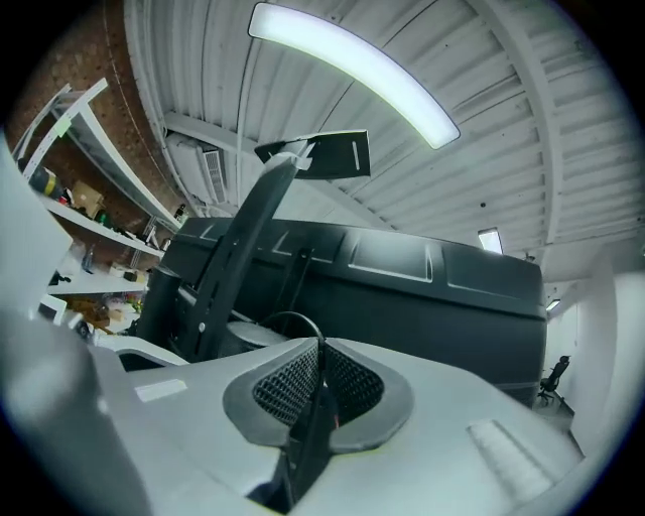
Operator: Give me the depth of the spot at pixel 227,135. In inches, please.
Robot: 45.7 in.
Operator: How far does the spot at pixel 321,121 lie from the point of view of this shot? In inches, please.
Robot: 39.4 in.
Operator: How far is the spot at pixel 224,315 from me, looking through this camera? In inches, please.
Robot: 5.6 in.
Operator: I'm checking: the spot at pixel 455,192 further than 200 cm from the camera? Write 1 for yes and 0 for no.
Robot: 0
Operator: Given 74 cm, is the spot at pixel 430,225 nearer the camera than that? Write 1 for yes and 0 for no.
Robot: 0
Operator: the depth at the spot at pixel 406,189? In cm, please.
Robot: 142.4 cm.
